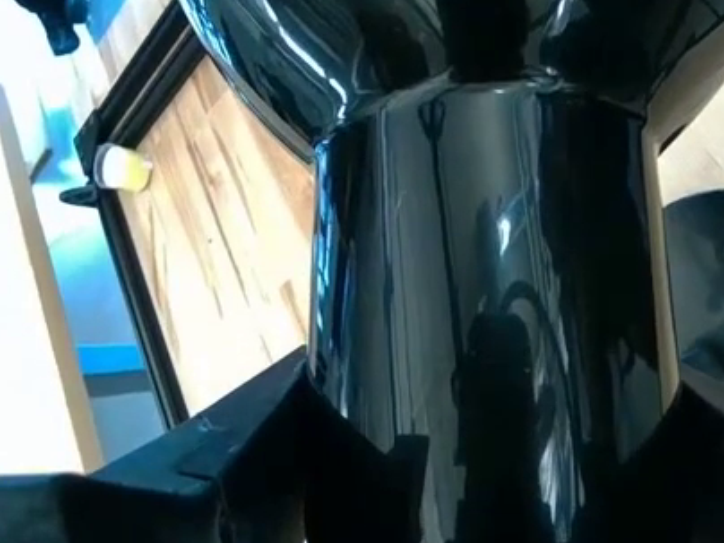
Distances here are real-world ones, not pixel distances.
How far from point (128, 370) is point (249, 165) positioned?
2.119 ft

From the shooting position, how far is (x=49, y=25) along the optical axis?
214.1 cm

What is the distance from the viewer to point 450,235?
73mm

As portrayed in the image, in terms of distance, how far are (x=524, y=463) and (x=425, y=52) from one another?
53 millimetres

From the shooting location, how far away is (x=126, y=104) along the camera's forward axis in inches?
28.42

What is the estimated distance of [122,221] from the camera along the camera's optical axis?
73.9 centimetres

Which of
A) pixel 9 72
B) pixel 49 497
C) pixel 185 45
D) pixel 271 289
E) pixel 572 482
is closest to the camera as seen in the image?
pixel 49 497

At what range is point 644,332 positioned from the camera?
0.075 metres

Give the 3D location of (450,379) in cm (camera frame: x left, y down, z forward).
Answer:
(-1.1, 1.3, 7.1)

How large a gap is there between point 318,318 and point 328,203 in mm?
17

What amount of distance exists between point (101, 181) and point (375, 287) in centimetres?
70.8

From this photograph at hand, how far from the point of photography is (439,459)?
2.80 inches

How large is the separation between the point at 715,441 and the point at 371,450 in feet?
0.153

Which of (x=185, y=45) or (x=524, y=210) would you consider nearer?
(x=524, y=210)

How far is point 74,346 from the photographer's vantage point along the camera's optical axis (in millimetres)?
728

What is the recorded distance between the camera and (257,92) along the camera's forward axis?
9.1 cm

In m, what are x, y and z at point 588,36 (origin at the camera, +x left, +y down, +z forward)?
(-0.028, -0.029, 0.071)

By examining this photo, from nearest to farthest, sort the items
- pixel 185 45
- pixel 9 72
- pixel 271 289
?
pixel 271 289 → pixel 185 45 → pixel 9 72

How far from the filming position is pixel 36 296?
74.2 cm

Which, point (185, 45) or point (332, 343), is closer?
point (332, 343)

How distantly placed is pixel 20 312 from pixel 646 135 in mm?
837

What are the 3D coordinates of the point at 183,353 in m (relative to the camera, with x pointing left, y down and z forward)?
(0.193, 0.090, 0.651)

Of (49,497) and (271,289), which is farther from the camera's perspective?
(271,289)
